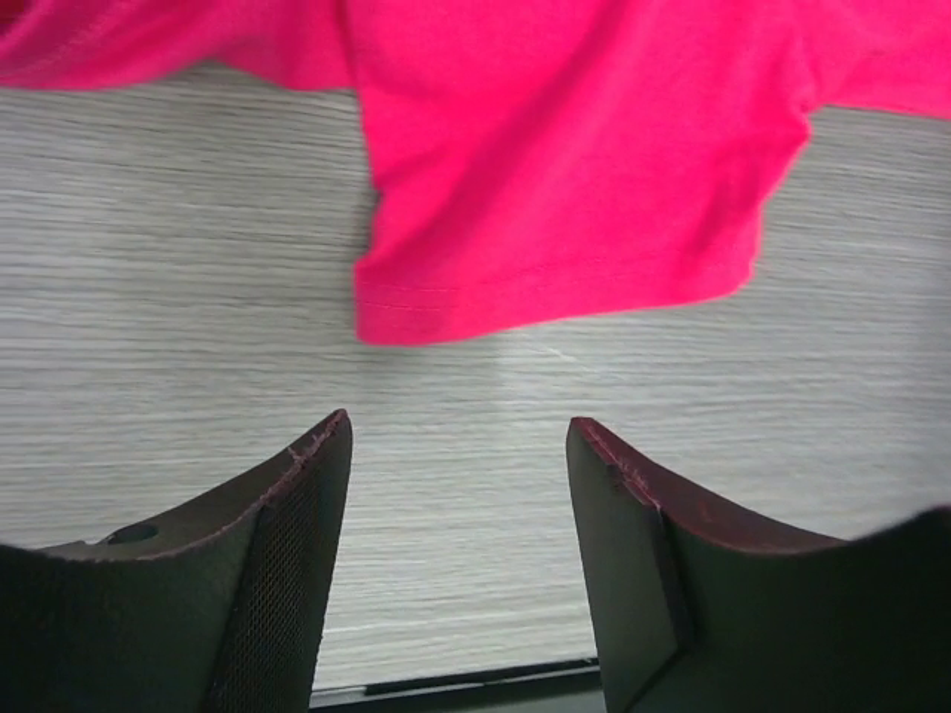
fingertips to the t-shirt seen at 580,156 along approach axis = 91 millimeters
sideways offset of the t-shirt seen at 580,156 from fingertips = 38 millimeters right
